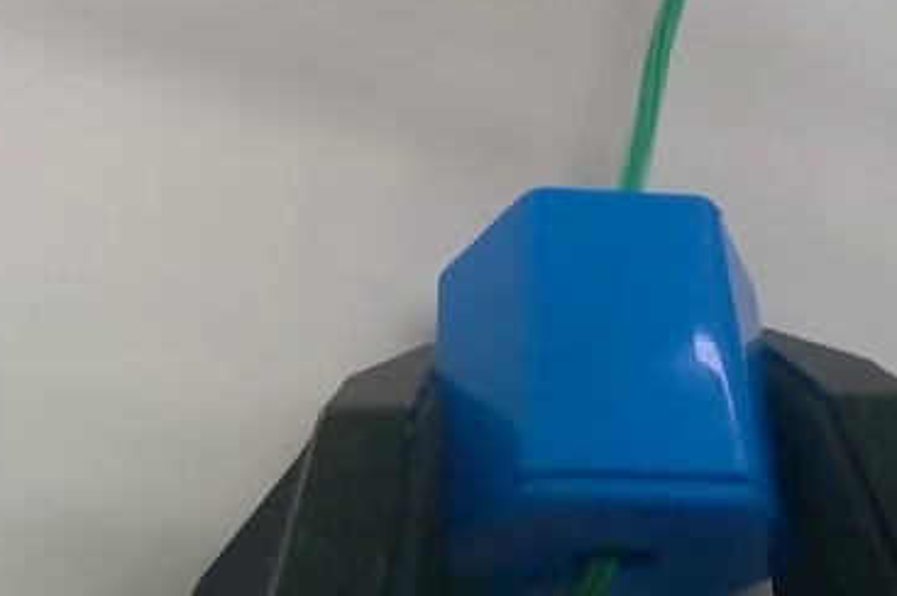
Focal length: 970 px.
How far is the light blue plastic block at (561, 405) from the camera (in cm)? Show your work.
Physical span ≈ 2.7 cm
Edge pixels: (445, 412), (760, 395)
Span in the image = √((760 − 445)² + (412 − 395)²) = 315 px
Distance = focal length × physical span ÷ span in the image = 970 × 2.7 ÷ 315 = 8.3 cm
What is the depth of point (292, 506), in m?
0.07
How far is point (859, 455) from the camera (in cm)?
7.0
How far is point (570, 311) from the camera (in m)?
0.08
